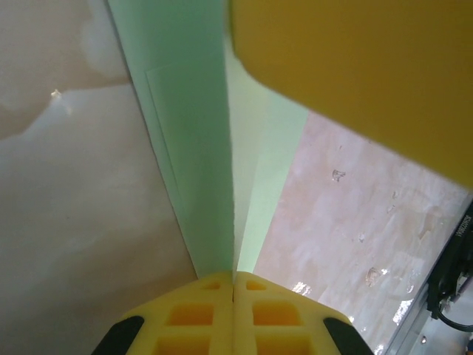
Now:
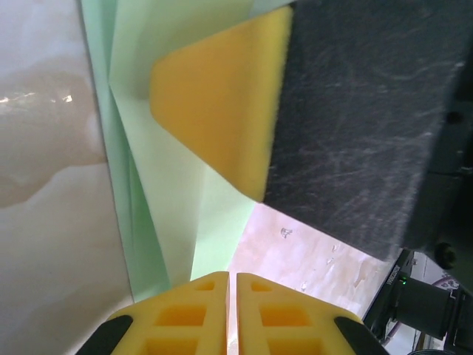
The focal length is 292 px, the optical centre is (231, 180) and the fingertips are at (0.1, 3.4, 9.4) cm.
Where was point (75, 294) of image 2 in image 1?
[101, 242]
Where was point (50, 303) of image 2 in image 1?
[74, 251]
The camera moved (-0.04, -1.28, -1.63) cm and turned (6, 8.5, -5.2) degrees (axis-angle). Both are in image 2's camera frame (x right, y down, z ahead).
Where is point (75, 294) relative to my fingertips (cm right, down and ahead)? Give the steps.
Match in image 1: (101, 242)
Lens distortion: small
With the camera's turn undone = (101, 242) rotated by (-6, -8.5, 5.2) degrees = (33, 266)
Shift in x = 33 − 75 = -42 px
Pixels from centre = 33 − 231 = -198 px
Depth = (focal length × move right − pixels from centre × move ahead) ÷ shift = (292 × (-0.04) − (-198) × (-1.63)) ÷ (-42) = (-11.68 − 322.74) ÷ (-42) = -334.42 ÷ (-42) = 8.0 cm
Right of the camera = (x − centre x) × depth ÷ focal length = (75 − 231) × 8.0 ÷ 292 = -4.3 cm
Down from the camera = (y − centre y) × depth ÷ focal length = (294 − 180) × 8.0 ÷ 292 = 3.1 cm
Offset = (right, down, depth) − fingertips = (-4.3, 3.1, 8.0) − (0.1, 3.4, 9.4) = (-4.4, -0.3, -1.4) cm
Between the fingers? maybe
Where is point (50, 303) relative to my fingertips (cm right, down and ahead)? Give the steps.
Match in image 1: (74, 251)
Lens distortion: small
With the camera's turn undone = (74, 251) rotated by (-6, -8.5, 5.2) degrees = (-2, 275)
Shift in x = -2 − 50 = -52 px
Pixels from centre = -2 − 231 = -233 px
Depth = (focal length × move right − pixels from centre × move ahead) ÷ shift = (292 × (-0.04) − (-233) × (-1.63)) ÷ (-52) = (-11.68 − 379.79) ÷ (-52) = -391.47 ÷ (-52) = 7.5 cm
Right of the camera = (x − centre x) × depth ÷ focal length = (50 − 231) × 7.5 ÷ 292 = -4.6 cm
Down from the camera = (y − centre y) × depth ÷ focal length = (303 − 180) × 7.5 ÷ 292 = 3.2 cm
Offset = (right, down, depth) − fingertips = (-4.6, 3.2, 7.5) − (0.1, 3.4, 9.4) = (-4.7, -0.2, -1.9) cm
Between the fingers? maybe
